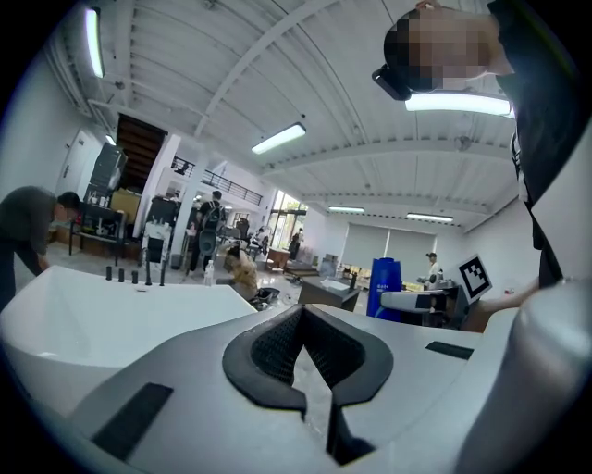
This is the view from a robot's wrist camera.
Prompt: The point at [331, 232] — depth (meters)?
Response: About 5.77 m from the camera.

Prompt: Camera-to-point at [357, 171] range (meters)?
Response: The camera is 2.72 m from the point at [357, 171].

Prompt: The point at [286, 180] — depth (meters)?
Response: 4.08 m or so.

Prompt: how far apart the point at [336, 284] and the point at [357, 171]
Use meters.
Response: approx 2.40 m

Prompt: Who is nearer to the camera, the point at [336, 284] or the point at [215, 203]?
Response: The point at [336, 284].

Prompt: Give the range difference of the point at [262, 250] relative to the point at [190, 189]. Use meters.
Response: About 3.20 m.

